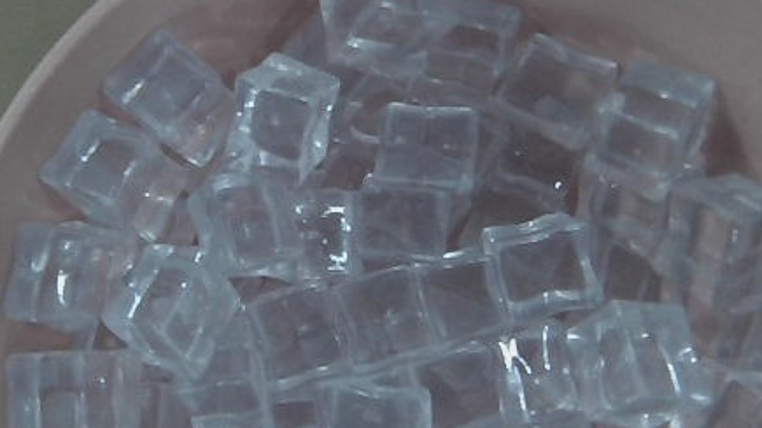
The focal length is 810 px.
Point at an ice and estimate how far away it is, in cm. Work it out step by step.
Location: (163, 85)
Opposite edges: (127, 54), (224, 139)
Size in the image = sqrt((224 - 127)^2 + (139 - 54)^2) = 129 px
Actual size ≈ 3.0 cm
Distance from the camera = focal length * actual size / size in the image = 810 * 3.0 / 129 = 18.8 cm
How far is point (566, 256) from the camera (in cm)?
21.1
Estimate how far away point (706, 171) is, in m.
0.197
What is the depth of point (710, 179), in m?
0.194
